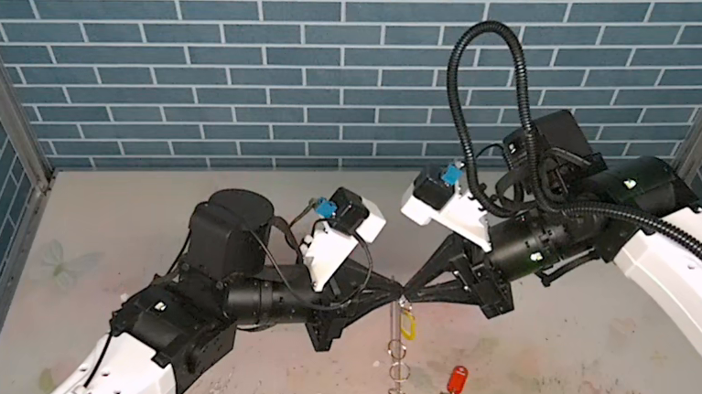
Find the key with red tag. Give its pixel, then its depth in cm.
(456, 383), 96.5 cm
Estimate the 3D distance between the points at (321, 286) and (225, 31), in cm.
58.3
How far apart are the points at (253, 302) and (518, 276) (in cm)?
24.9
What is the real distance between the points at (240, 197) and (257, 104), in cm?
59.8
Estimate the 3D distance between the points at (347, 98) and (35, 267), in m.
0.59
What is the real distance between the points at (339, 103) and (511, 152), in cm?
56.9
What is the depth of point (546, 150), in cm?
59.2
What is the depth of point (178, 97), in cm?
114.1
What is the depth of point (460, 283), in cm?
66.4
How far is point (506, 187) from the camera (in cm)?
61.7
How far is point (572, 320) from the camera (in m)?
1.04
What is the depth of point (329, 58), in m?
1.08
